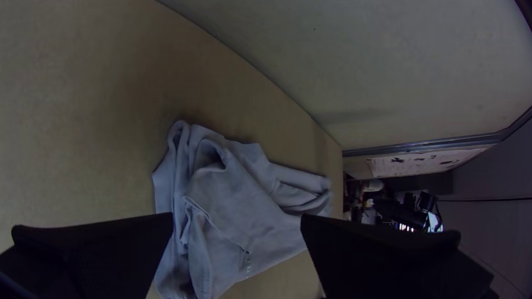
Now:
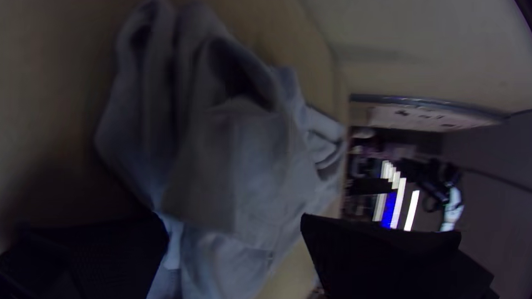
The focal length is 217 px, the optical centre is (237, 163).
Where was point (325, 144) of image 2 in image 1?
[299, 192]
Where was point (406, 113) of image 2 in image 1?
[401, 160]
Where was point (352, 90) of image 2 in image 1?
[342, 147]
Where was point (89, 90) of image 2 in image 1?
[160, 158]
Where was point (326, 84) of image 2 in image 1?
[305, 147]
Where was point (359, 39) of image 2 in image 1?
[333, 105]
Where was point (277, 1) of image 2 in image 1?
[254, 97]
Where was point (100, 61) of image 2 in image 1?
[164, 147]
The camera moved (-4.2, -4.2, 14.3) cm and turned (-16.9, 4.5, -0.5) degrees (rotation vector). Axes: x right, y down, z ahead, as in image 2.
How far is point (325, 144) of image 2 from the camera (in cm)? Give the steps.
Same point in image 1: (299, 192)
Lens distortion: too large to triangulate
Depth ~ 35.0 cm
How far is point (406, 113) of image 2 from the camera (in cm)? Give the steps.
Same point in image 1: (401, 160)
Lens distortion: too large to triangulate
Depth ~ 100.8 cm
